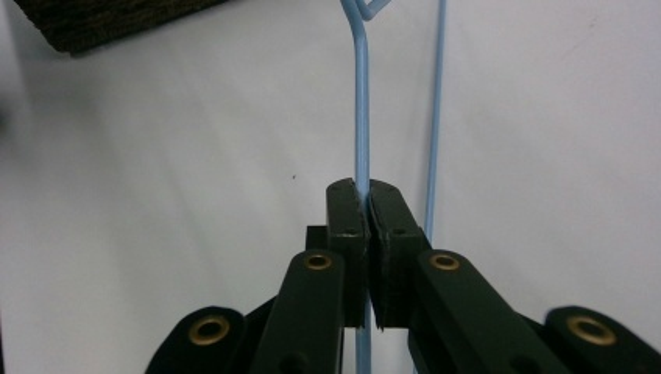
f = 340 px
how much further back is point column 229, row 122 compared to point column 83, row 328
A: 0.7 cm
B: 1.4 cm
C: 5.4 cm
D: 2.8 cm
C
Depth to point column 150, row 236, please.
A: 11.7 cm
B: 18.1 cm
B
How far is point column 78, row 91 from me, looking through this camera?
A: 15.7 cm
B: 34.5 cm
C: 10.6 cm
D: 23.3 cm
D
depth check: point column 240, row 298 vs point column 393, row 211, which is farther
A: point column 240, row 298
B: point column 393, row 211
A
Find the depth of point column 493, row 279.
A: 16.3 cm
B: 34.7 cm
A
